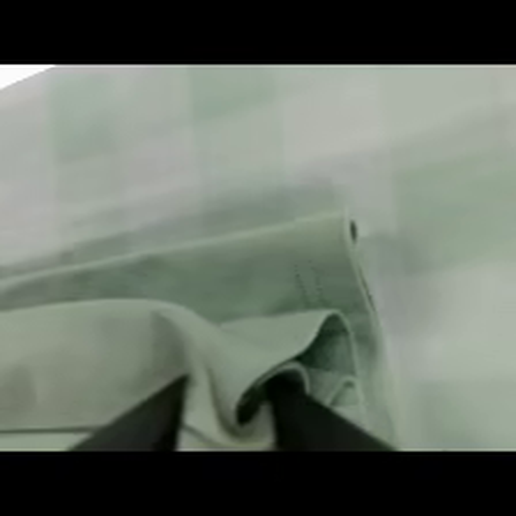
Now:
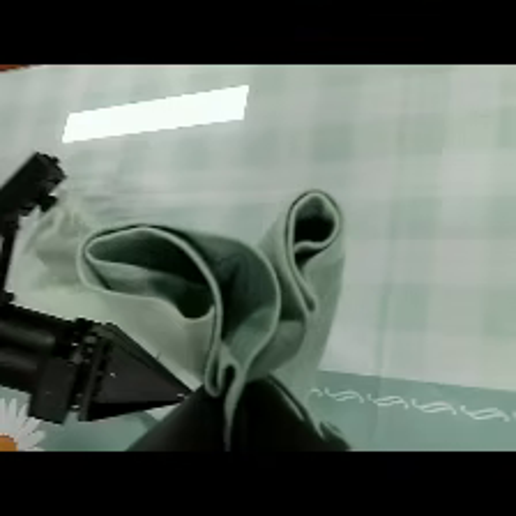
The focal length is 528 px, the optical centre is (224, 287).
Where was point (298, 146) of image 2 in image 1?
out of view
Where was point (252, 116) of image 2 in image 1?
out of view
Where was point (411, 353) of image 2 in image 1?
out of view
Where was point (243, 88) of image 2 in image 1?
out of view
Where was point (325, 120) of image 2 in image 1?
out of view
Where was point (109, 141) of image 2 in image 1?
out of view
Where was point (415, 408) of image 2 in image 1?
out of view
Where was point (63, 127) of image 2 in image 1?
out of view
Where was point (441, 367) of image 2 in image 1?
out of view
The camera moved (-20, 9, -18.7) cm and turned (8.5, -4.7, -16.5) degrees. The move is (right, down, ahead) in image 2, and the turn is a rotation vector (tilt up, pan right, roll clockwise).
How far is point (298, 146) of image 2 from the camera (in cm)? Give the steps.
Same point in image 1: out of view, so can't triangulate
Depth: about 51.6 cm
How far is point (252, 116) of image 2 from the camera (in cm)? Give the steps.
Same point in image 1: out of view, so can't triangulate
Depth: about 55.3 cm
